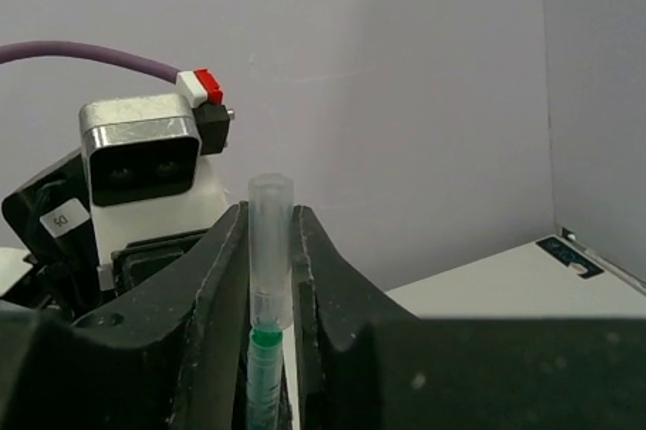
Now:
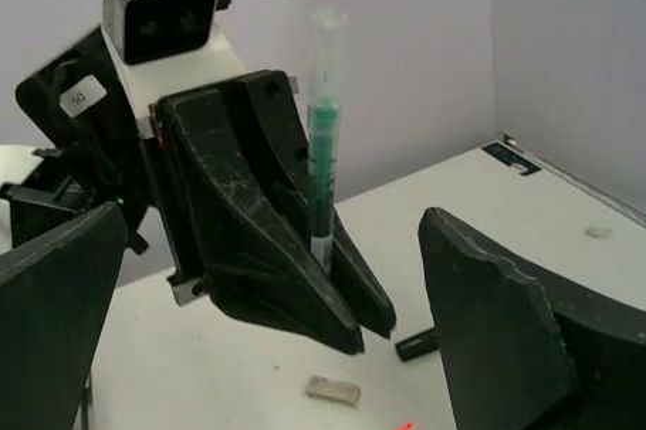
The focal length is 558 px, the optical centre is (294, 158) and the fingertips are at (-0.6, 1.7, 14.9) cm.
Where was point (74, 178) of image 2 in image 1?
[54, 297]
